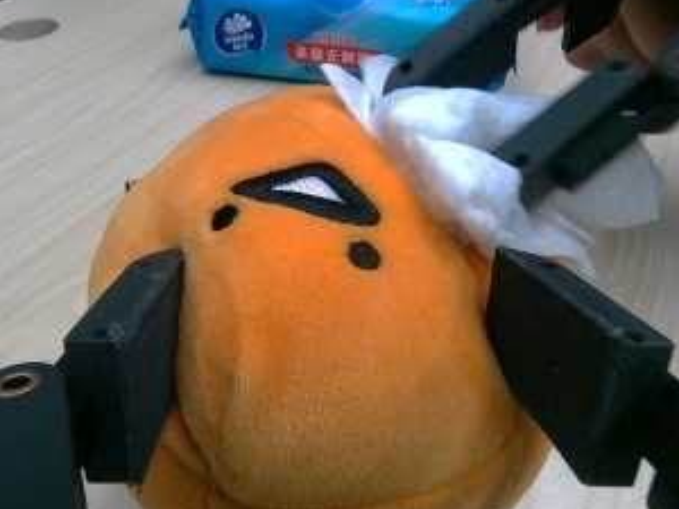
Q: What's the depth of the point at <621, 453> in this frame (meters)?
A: Somewhere near 0.071 meters.
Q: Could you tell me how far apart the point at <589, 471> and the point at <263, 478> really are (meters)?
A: Roughly 0.046 meters in a straight line.
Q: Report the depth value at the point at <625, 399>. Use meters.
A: Maybe 0.068 meters.
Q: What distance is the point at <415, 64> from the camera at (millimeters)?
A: Looks like 122 millimeters.
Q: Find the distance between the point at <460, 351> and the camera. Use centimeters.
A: 8.4 centimeters from the camera.
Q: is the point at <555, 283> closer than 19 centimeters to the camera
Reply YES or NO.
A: YES
